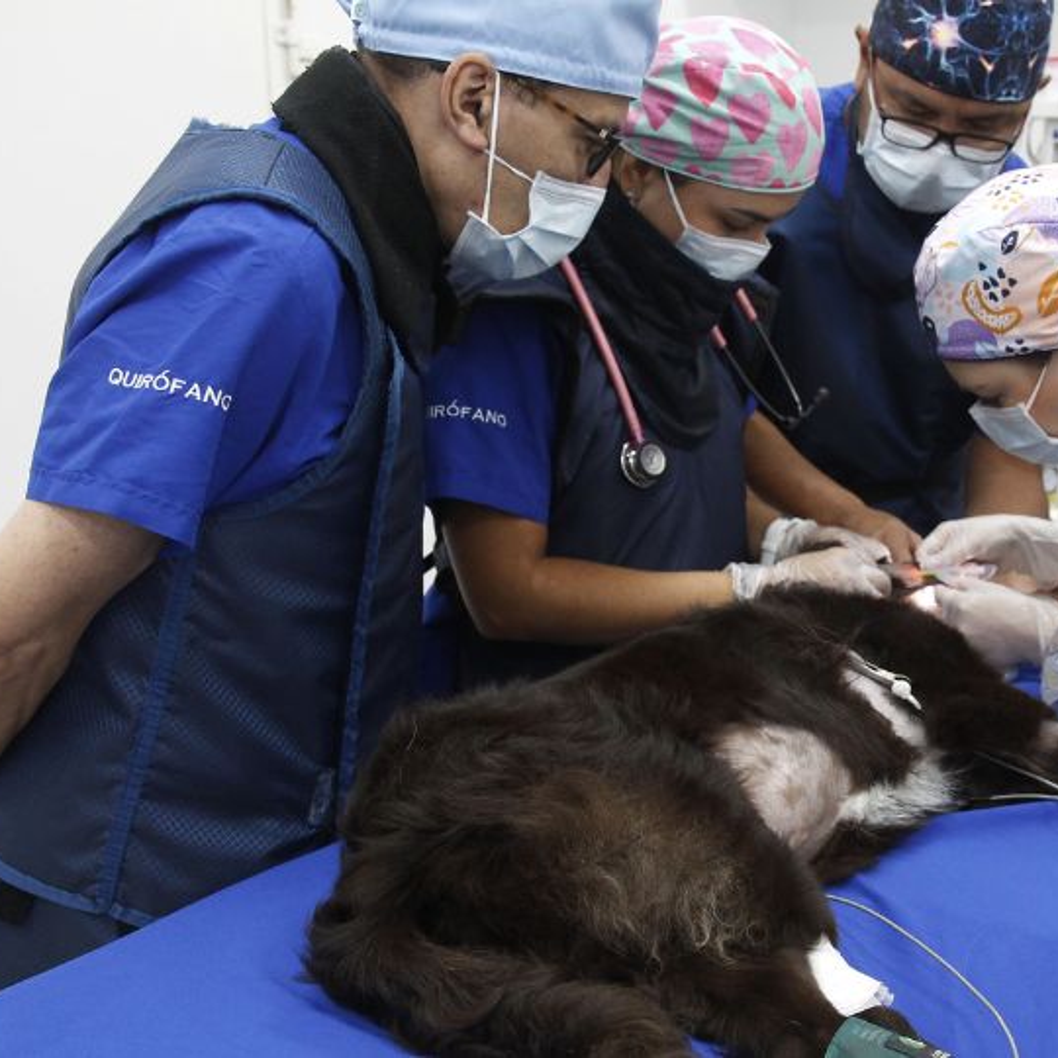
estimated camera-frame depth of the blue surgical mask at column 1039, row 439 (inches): 79.9
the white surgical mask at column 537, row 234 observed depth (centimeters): 175.4
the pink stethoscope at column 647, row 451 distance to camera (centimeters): 198.8
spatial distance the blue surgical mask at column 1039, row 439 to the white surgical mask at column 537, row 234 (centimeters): 59.0
